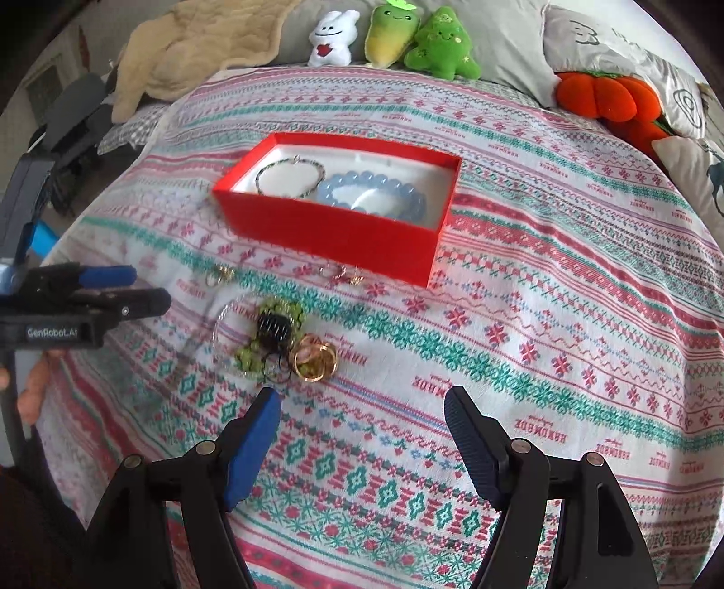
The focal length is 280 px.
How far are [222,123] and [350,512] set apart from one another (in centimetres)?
50.2

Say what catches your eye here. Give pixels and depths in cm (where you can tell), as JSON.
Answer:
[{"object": "thin beaded bracelet", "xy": [289, 177]}, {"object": "red box", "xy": [335, 226], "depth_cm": 17.3}, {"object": "pale blue bead bracelet", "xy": [375, 190]}, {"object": "green bead bracelet", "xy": [297, 313]}]

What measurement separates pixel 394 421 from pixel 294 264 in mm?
135

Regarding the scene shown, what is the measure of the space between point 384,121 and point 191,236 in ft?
0.89

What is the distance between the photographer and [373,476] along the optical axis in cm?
13.1

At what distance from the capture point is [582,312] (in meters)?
0.17

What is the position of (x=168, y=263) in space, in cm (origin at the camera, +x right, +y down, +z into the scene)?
(-18.3, -5.2, 21.2)

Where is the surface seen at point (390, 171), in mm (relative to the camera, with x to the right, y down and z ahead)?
(22, -118, 202)

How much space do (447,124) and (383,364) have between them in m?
0.33

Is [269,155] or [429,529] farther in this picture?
[269,155]

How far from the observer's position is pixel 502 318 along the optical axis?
17.4 centimetres

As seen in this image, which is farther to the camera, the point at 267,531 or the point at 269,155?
the point at 269,155

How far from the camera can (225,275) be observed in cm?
20.5

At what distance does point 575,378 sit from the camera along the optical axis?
0.496ft

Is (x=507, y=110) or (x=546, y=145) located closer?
(x=546, y=145)

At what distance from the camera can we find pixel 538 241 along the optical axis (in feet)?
0.66

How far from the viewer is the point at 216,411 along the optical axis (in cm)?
15.2

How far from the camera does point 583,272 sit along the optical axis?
19.0 cm
